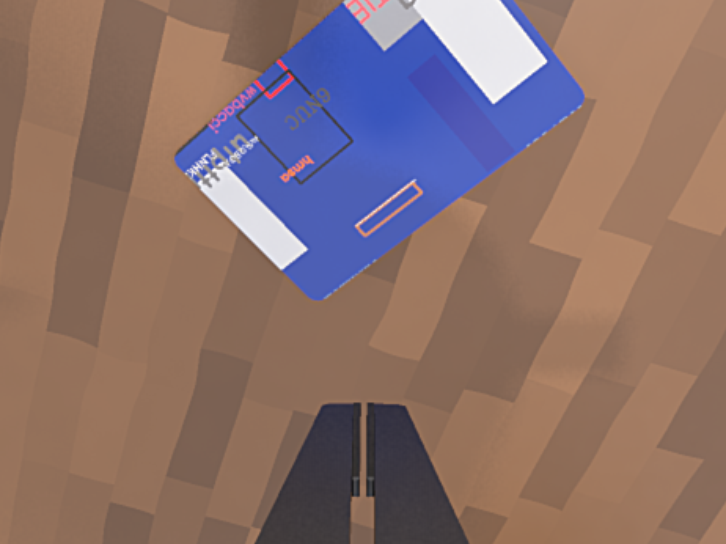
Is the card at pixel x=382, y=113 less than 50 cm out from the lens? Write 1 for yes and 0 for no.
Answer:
1
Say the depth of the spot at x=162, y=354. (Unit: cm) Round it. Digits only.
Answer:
24
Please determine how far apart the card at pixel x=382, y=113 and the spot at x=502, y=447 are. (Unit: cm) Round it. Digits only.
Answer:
11
